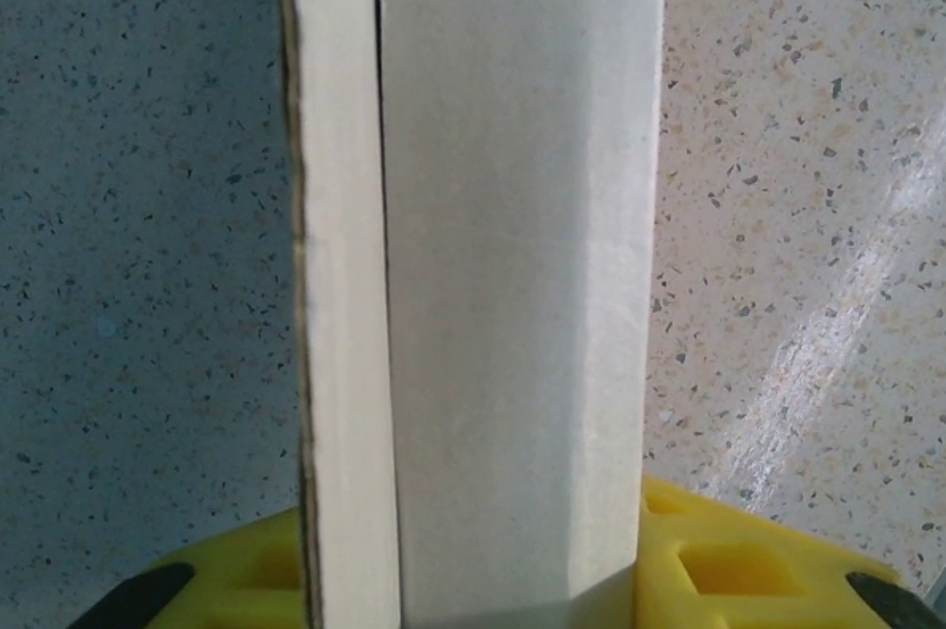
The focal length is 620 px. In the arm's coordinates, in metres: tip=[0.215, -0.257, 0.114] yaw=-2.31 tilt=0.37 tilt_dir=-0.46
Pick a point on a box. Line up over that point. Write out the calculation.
Box: at (509, 262)
Spot straight below the gripper: (517, 505)
Gap right in the picture: about 0.003 m
Gap up in the picture: about 0.040 m
Picture right, in the arm's axes = (cos(yaw), sin(yaw)) = (cos(-2.31), sin(-2.31)) = (-0.674, -0.739)
Picture up, in the arm's axes = (-sin(yaw), cos(yaw)) = (0.739, -0.674)
Move = gap right * picture right + gap up * picture up = 0.003 * (-0.674, -0.739) + 0.040 * (0.739, -0.674) = (0.028, -0.029) m
Target = tip + move = (0.215, -0.257) + (0.028, -0.029) = (0.243, -0.286) m
Length of the move = sqrt(0.028^2 + (-0.029)^2) = 0.040 m
Lined up before moving (within 0.02 m)? 0.040 >= 0.02, so no
